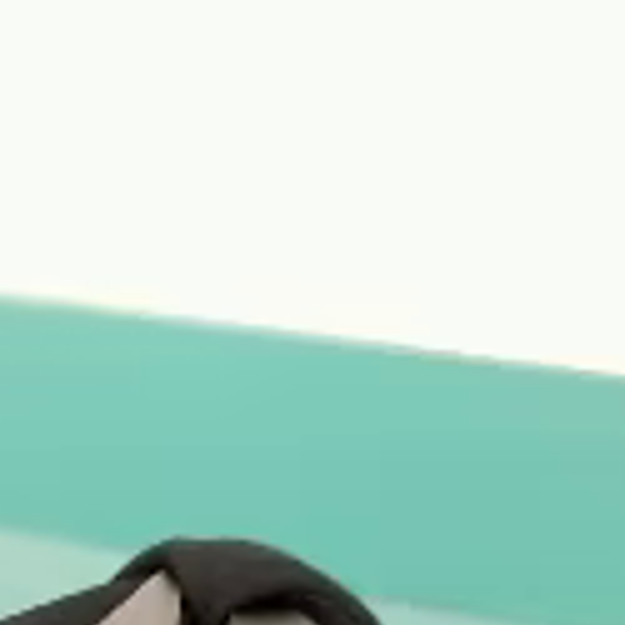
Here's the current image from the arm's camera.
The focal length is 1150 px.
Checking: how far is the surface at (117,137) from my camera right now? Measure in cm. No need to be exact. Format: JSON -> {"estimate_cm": 76}
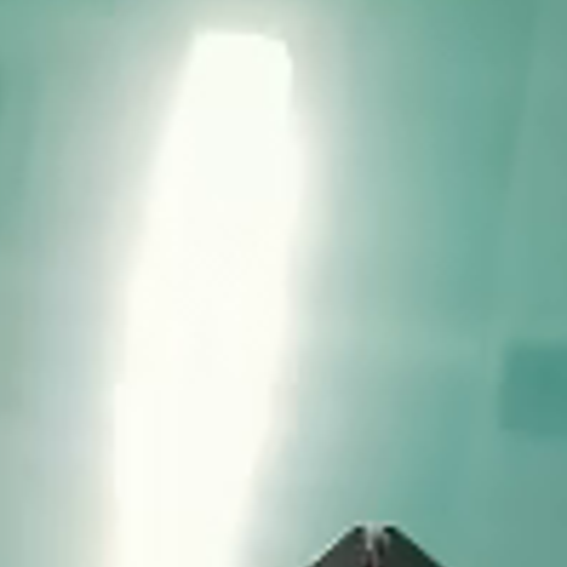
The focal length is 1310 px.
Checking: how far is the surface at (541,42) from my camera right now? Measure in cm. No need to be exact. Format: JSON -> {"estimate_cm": 30}
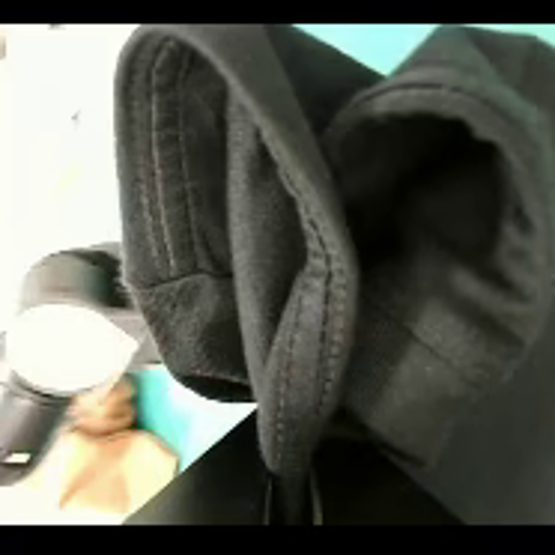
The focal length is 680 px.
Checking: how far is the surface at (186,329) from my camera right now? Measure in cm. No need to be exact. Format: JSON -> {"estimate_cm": 22}
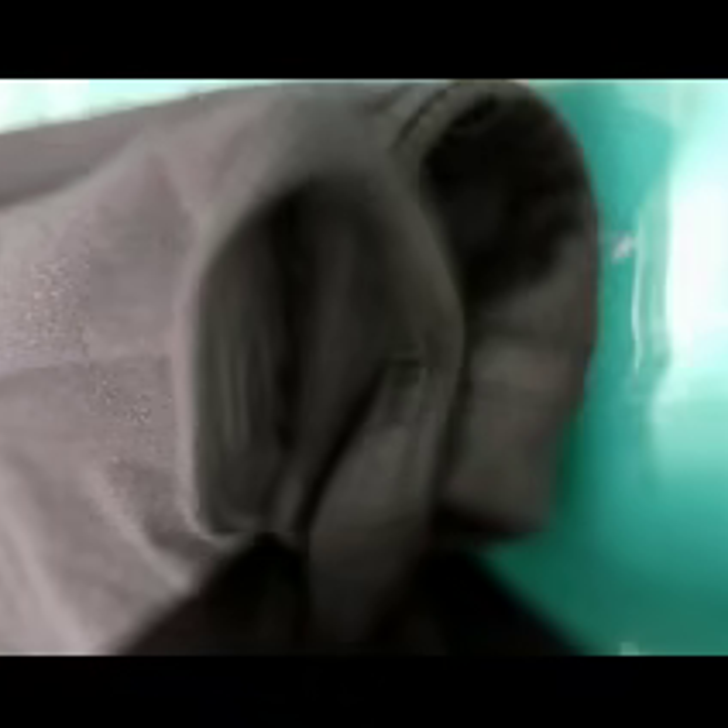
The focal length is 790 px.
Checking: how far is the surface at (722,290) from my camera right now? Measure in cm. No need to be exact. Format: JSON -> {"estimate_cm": 11}
